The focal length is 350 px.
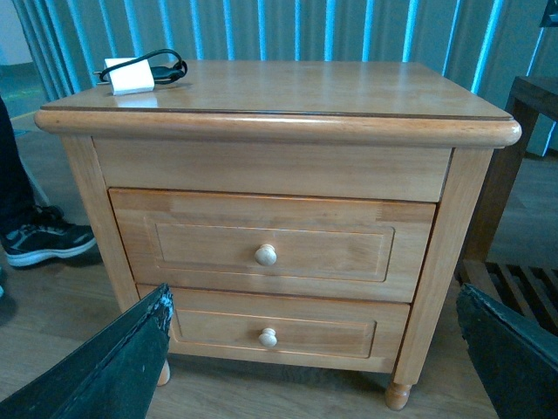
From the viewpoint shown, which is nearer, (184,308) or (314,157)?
(314,157)

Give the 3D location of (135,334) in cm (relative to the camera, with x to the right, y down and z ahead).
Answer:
(-3.2, 2.7, 7.7)

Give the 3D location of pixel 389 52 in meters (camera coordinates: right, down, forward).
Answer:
(0.436, -0.639, 1.372)

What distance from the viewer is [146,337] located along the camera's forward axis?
81 mm

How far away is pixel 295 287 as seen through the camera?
448 millimetres

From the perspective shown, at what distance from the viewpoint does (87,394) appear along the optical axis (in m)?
0.062

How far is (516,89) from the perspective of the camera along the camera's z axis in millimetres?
618

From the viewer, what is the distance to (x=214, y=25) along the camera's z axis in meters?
1.447

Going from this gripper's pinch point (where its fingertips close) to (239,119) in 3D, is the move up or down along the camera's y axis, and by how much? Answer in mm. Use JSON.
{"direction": "up", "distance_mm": 112}

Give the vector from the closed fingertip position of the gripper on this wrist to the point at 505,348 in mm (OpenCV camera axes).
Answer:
(45, 9, -20)

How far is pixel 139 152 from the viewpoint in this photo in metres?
0.368

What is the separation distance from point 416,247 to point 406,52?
4.034ft

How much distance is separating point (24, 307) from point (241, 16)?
127.1cm

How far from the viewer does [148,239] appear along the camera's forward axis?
0.434 m

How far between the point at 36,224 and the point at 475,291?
1146mm

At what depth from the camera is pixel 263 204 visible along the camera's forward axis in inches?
15.23

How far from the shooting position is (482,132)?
309mm

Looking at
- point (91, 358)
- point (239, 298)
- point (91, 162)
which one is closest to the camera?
point (91, 358)

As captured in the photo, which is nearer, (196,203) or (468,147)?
(468,147)

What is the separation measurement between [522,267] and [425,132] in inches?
26.55

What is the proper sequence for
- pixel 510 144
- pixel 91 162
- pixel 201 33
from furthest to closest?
pixel 201 33 > pixel 91 162 > pixel 510 144

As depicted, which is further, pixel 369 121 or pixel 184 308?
pixel 184 308

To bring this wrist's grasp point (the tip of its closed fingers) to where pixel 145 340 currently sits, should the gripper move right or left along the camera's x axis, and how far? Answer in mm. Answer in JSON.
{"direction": "left", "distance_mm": 39}

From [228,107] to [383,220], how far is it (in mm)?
202

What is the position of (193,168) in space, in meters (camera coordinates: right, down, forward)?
(-0.092, -0.049, 0.371)

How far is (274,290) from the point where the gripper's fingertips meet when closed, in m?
0.363

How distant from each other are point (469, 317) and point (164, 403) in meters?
0.636
